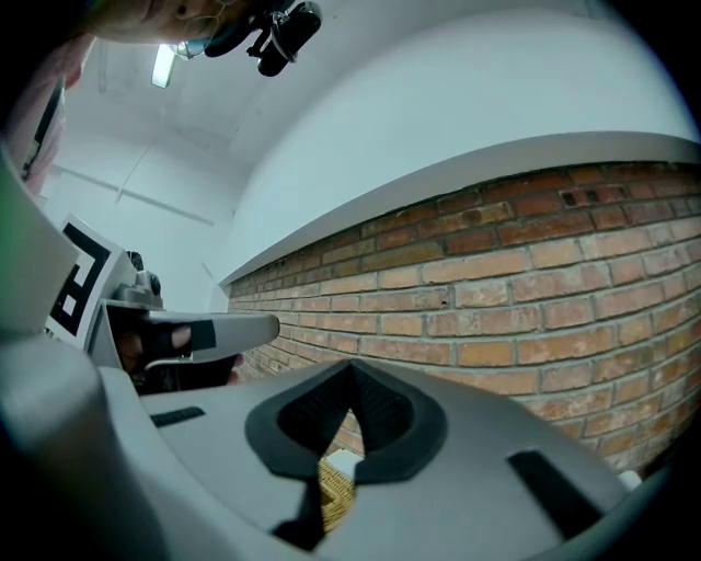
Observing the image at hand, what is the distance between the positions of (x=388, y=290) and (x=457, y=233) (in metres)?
0.218

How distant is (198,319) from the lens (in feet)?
0.250

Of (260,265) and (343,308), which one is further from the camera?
(260,265)

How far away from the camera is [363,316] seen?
0.449m

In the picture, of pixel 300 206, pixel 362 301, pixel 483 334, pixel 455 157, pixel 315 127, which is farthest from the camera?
pixel 315 127

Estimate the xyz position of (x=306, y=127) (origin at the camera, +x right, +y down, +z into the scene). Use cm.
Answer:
(-28.7, -97.9, 83.1)

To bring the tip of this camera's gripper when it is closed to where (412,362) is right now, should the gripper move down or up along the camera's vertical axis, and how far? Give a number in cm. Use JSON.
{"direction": "down", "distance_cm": 13.5}

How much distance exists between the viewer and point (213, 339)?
8.1 centimetres

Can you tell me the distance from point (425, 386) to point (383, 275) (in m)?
0.377

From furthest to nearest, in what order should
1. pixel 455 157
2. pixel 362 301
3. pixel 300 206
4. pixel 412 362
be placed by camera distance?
pixel 300 206 → pixel 362 301 → pixel 412 362 → pixel 455 157

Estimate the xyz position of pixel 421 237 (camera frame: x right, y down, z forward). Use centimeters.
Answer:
(17.8, -10.4, 39.1)

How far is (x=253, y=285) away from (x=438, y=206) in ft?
3.843

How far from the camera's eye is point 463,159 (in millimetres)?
229

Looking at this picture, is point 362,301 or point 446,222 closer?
point 446,222

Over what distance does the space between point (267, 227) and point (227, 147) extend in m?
2.100

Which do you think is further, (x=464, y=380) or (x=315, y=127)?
(x=315, y=127)

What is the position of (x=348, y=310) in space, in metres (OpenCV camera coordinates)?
(-0.005, 0.095, 0.486)

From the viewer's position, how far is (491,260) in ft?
0.913

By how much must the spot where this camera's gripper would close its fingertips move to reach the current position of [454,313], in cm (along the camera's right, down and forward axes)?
(22.2, 2.0, 20.0)

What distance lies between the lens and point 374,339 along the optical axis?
1.349 feet

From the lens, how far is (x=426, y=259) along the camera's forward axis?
0.371 metres

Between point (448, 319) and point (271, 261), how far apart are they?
0.805 metres

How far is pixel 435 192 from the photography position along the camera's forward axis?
0.326 meters

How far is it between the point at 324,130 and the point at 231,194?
1.857 metres

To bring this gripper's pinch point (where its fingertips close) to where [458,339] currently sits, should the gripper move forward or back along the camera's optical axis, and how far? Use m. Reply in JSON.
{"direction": "forward", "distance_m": 0.183}

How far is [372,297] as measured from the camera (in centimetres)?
44.3

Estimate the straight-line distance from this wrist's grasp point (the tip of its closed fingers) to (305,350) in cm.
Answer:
53.8
